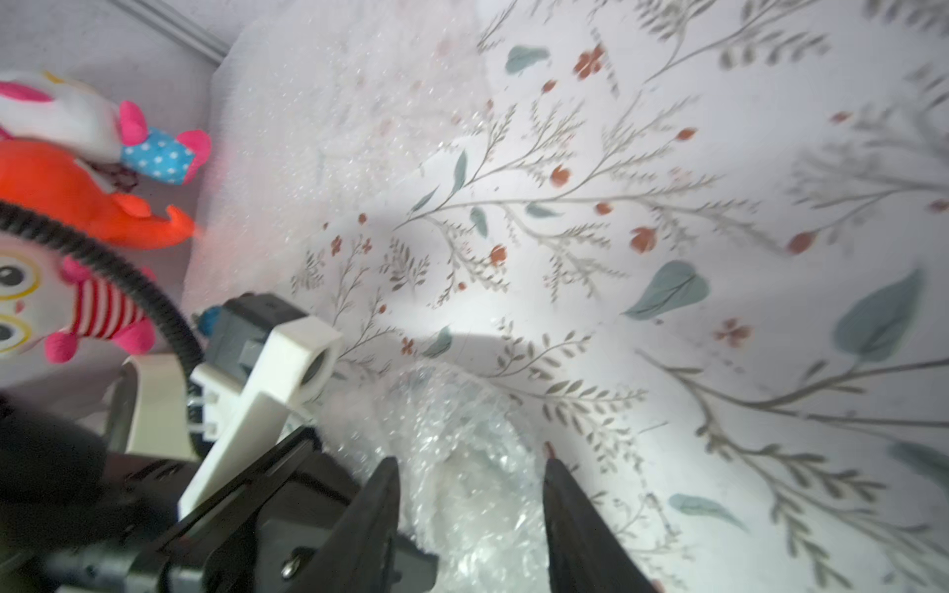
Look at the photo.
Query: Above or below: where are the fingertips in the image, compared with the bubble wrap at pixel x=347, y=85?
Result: The fingertips appear below the bubble wrap at pixel x=347, y=85 in the image.
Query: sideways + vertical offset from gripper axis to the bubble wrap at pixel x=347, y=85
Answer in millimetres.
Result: It's 126 millimetres to the left and 111 millimetres up in the gripper's frame.
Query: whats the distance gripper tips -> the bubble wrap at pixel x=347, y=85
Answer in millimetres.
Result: Distance is 359 millimetres.
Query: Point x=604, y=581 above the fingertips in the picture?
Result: No.
